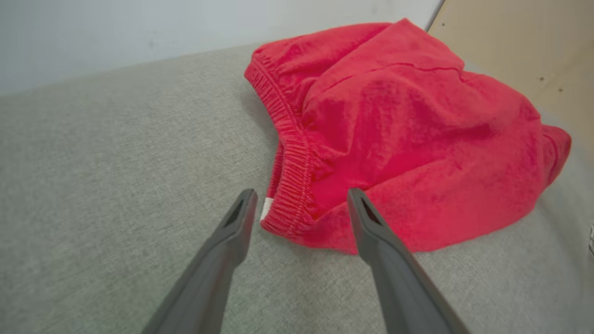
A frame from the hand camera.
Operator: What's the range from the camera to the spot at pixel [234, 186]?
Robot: It's about 5.9 in away.
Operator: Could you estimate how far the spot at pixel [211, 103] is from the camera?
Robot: 8.0 in or so.
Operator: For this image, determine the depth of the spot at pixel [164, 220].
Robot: I'd estimate 5.1 in.
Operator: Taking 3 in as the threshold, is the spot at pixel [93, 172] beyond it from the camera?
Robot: Yes
